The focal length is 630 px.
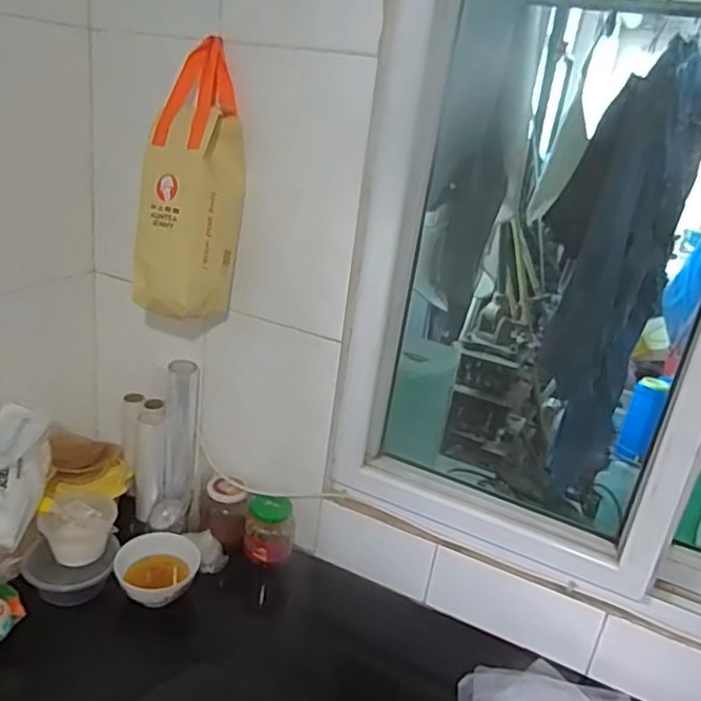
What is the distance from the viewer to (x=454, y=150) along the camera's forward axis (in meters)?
1.614

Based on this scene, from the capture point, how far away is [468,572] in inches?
40.25

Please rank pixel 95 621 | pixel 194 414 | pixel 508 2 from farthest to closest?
pixel 508 2 → pixel 194 414 → pixel 95 621

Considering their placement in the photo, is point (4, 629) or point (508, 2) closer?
point (4, 629)

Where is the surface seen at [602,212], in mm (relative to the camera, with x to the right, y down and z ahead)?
(555, -308, 1422)

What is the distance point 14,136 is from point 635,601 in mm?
1147

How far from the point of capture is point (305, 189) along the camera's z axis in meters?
1.100

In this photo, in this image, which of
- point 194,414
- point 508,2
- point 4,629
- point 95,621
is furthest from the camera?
point 508,2

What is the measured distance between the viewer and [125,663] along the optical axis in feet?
3.262

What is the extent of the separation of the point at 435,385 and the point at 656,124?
77.8 cm

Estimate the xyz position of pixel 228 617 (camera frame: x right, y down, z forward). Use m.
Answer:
(-0.214, 0.458, 1.086)

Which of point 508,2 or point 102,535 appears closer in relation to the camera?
point 102,535

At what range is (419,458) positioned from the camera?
1165 millimetres

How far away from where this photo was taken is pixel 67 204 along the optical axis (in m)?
1.063

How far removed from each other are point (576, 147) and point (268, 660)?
1448 mm

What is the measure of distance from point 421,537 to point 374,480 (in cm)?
11.8

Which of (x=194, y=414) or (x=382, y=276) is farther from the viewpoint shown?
(x=194, y=414)

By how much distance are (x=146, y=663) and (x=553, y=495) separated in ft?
2.442

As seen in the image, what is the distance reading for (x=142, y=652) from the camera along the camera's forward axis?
1.012 m

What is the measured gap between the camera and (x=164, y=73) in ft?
3.689

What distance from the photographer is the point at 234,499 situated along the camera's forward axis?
1.095 metres

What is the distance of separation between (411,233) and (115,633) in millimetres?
773

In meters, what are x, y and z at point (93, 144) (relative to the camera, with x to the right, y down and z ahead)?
(-0.457, -0.364, 1.080)
